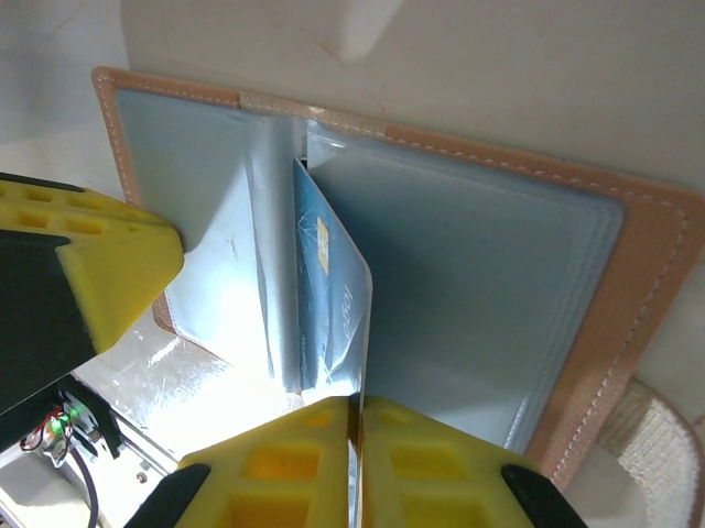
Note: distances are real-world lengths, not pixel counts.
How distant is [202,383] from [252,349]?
7.1cm

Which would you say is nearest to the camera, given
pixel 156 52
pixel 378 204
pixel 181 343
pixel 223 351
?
pixel 378 204

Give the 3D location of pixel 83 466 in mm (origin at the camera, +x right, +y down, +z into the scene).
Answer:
(-271, 206, 435)

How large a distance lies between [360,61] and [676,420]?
0.092 m

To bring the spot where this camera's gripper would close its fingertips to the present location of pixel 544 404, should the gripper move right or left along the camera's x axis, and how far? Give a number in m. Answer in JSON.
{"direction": "right", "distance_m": 0.040}

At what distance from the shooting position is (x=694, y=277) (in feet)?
0.230

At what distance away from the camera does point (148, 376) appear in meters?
0.240

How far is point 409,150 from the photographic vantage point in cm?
8.6

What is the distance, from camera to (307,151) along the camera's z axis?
100mm

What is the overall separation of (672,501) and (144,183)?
163mm

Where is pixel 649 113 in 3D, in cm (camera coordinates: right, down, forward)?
(4.5, -2.3, 6.5)

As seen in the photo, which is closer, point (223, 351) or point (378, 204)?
point (378, 204)

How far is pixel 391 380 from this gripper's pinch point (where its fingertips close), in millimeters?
27

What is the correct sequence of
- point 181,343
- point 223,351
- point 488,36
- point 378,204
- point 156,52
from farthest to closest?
1. point 181,343
2. point 223,351
3. point 156,52
4. point 378,204
5. point 488,36

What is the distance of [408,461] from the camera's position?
0.235 feet

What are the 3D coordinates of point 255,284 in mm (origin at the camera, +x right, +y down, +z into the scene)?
(-28, 6, 129)

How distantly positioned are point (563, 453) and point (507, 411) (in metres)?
0.014

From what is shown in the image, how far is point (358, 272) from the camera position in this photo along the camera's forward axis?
84 millimetres

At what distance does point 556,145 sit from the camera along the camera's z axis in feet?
0.242

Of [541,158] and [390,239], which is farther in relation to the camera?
[390,239]

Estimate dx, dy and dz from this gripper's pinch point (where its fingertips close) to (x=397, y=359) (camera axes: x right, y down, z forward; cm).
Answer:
(1.1, -0.8, 2.1)

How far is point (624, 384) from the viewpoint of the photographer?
81mm

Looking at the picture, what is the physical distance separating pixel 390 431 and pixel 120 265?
92mm

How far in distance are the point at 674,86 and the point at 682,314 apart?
3.8 cm

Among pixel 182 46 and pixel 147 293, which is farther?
pixel 147 293

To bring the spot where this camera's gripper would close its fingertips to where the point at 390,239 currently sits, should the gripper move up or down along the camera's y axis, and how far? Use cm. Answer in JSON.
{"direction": "up", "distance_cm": 3.9}

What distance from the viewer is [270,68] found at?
0.100m
